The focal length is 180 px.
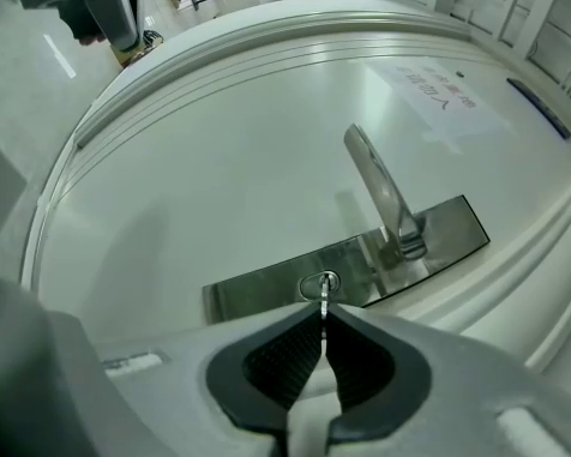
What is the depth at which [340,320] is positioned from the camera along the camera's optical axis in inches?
3.37

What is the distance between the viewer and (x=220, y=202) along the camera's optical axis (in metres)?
0.238

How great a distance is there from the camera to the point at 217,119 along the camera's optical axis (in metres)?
0.320

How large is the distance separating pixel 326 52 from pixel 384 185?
51.2 cm

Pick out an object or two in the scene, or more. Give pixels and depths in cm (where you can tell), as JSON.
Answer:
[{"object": "small silver key", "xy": [325, 296]}, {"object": "lock plate", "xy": [445, 235], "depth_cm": 14.6}, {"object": "handle", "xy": [371, 174], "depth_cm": 13.0}]

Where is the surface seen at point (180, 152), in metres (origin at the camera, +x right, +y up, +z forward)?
(-0.200, 0.133, 0.307)

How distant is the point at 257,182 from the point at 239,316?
0.157 m

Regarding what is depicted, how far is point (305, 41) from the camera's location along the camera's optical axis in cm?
42.0

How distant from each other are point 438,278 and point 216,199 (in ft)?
0.906

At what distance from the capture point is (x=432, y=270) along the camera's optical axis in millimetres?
140

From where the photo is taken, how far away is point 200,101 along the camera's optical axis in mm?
377

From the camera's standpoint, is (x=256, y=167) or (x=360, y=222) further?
(x=256, y=167)

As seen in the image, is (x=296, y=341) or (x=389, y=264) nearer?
(x=296, y=341)

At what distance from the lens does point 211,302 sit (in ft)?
0.615

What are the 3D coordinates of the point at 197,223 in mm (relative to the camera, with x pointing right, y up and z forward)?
(-116, 5, 235)

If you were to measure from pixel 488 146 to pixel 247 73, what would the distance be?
22.24 inches

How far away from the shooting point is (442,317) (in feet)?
0.354

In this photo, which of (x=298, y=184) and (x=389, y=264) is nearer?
(x=389, y=264)
